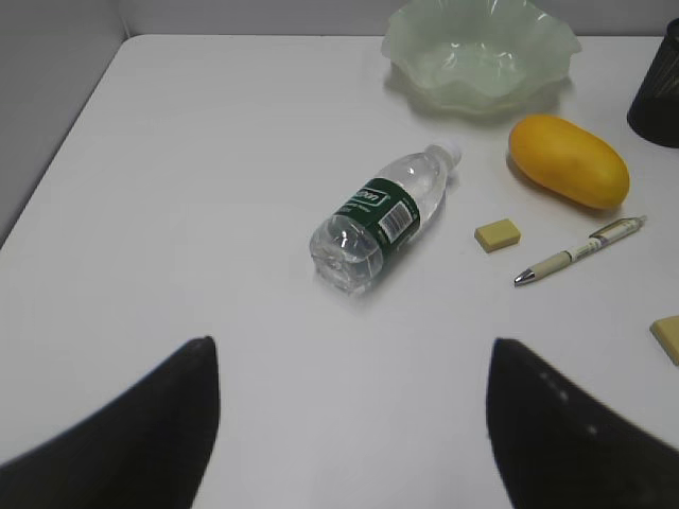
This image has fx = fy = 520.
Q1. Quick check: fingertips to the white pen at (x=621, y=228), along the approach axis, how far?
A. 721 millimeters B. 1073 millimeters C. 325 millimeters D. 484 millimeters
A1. C

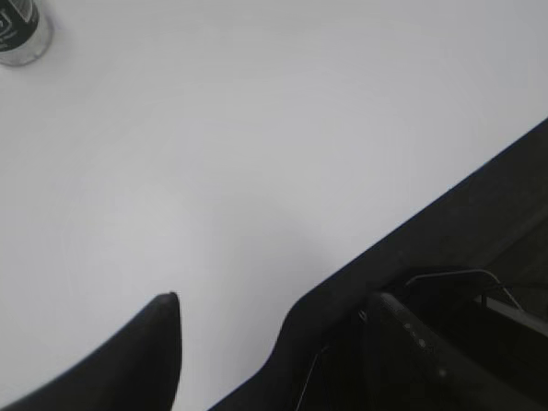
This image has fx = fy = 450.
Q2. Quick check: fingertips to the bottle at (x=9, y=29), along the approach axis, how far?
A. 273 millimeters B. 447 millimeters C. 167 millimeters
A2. A

